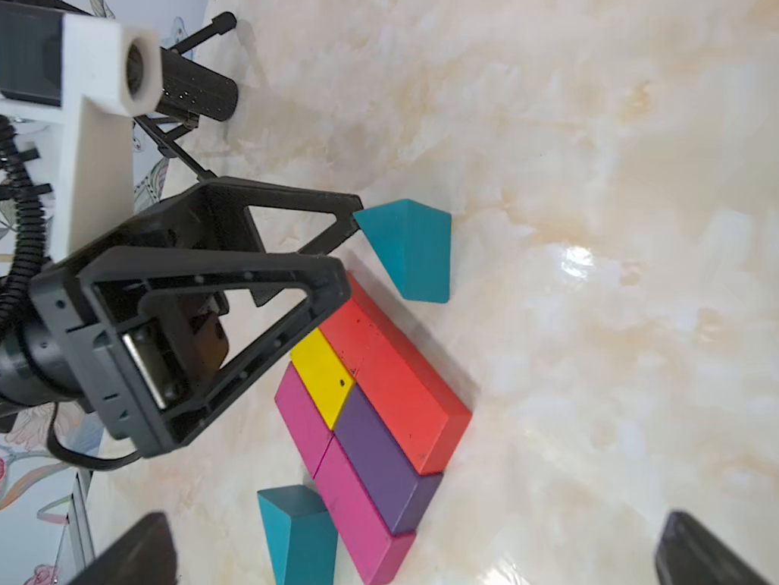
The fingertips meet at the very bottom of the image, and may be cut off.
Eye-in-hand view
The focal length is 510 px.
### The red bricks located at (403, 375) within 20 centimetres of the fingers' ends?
yes

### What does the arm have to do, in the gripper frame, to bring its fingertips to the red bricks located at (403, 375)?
0.7 centimetres to the left; 5.7 centimetres down; 11.9 centimetres forward

